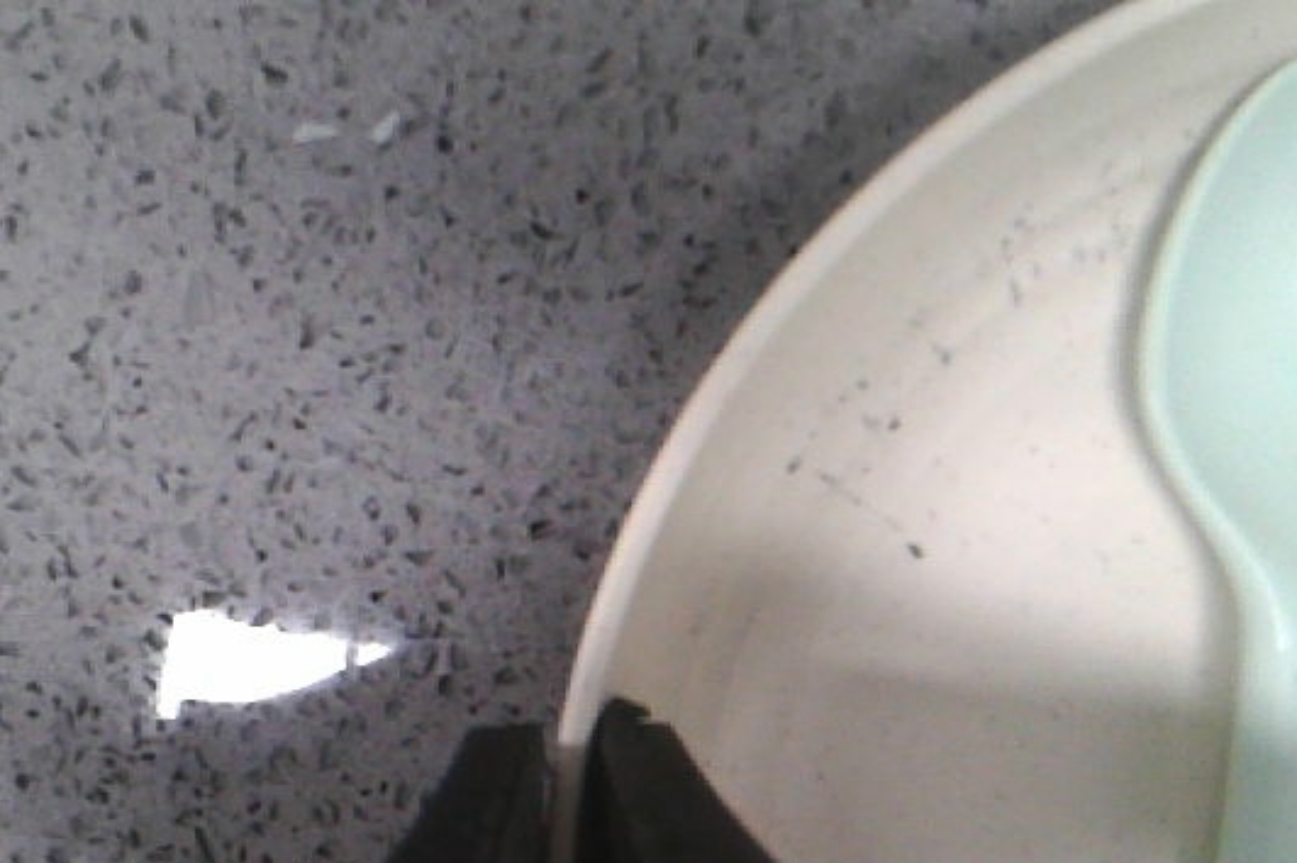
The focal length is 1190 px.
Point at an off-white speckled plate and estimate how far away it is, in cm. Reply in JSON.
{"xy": [915, 596], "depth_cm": 13.9}
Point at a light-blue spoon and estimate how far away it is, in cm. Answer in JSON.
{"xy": [1244, 310], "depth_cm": 13.2}
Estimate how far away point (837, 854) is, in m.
0.142
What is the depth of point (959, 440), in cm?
13.7
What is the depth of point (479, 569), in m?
0.140
